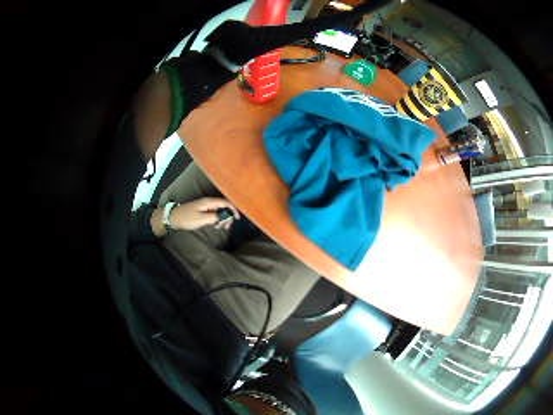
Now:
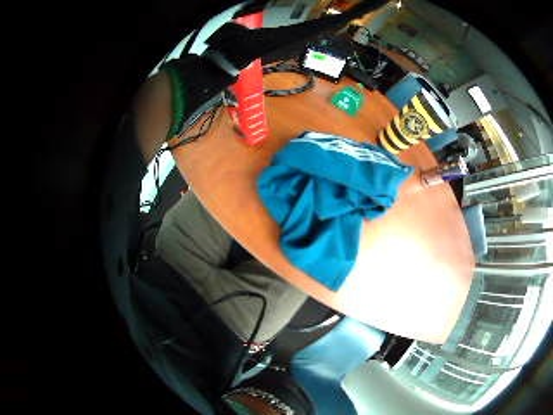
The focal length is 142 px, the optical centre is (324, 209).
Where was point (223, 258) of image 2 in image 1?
[224, 240]
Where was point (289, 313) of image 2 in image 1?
[294, 301]
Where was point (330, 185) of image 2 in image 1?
[351, 142]
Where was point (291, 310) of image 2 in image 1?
[296, 297]
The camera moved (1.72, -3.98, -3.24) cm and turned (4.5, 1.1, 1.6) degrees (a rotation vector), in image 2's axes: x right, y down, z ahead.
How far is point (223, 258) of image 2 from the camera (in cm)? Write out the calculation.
Same point in image 1: (224, 240)
Lens distortion: too large to triangulate
Depth ≈ 36.4 cm
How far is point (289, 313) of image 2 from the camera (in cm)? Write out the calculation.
Same point in image 1: (294, 301)
Lens distortion: too large to triangulate
Depth ≈ 32.6 cm
